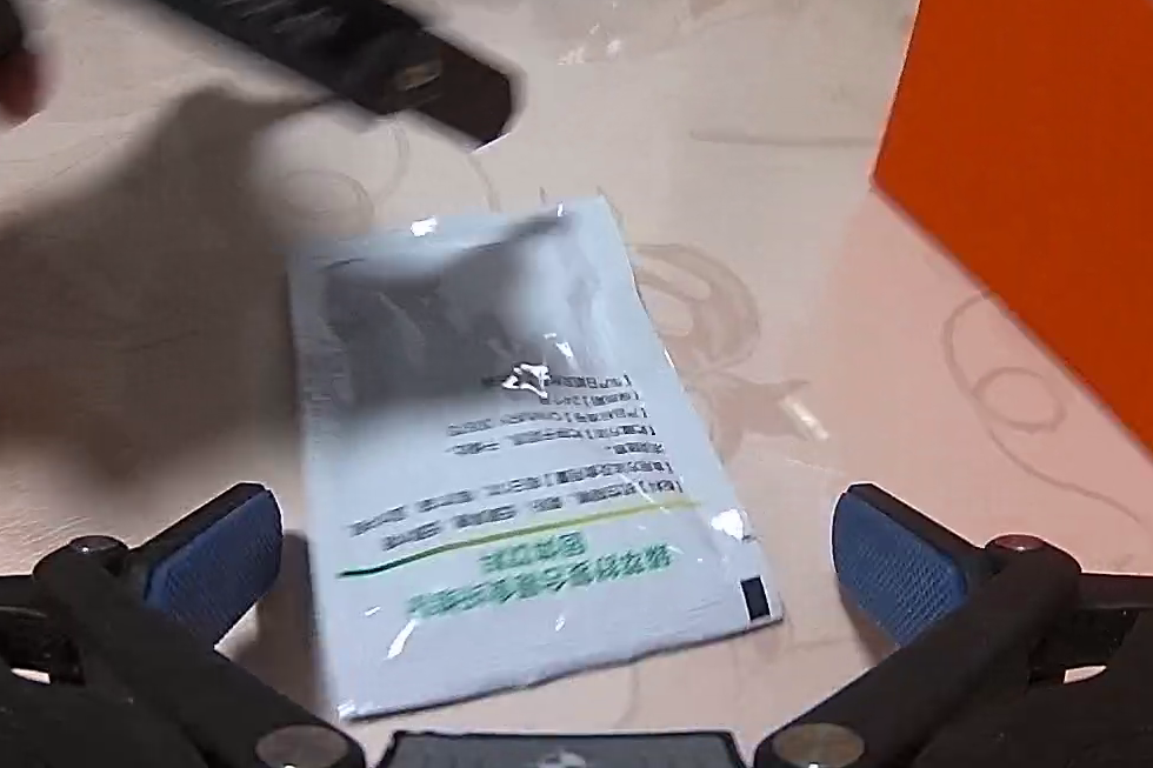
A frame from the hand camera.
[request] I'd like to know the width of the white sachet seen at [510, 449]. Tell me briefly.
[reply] Probably around 8.5 centimeters.
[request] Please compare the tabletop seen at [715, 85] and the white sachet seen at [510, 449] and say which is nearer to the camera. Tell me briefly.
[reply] Closer: the white sachet
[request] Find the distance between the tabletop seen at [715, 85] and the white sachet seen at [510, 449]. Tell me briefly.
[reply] Roughly 16.9 centimeters.
